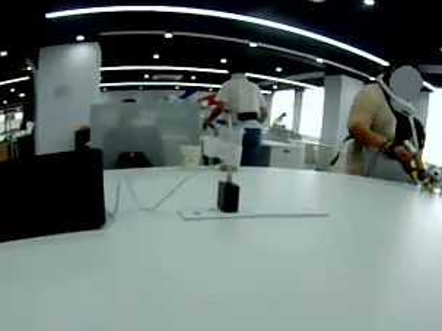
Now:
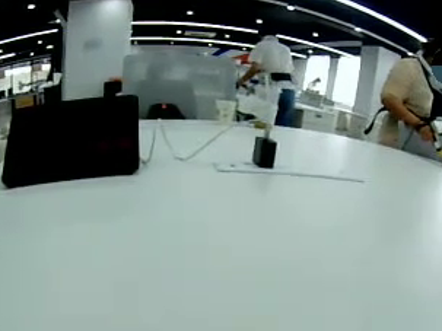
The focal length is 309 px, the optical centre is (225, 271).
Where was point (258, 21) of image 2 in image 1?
[223, 60]
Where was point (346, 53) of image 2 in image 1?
[310, 85]
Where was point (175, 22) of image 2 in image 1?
[143, 66]
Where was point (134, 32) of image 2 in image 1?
[103, 78]
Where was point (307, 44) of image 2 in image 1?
[271, 80]
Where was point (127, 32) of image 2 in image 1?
[96, 78]
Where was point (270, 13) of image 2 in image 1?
[234, 52]
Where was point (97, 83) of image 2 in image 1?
[68, 132]
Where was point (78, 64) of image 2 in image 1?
[49, 112]
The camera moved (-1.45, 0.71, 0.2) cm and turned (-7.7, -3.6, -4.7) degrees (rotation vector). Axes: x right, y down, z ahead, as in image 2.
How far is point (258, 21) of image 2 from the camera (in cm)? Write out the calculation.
In image 1: (223, 60)
Lens distortion: too large to triangulate
Depth by eye ≈ 456.0 cm
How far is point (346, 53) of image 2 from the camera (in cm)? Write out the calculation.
In image 1: (310, 85)
Lens distortion: too large to triangulate
Depth by eye ≈ 493.5 cm
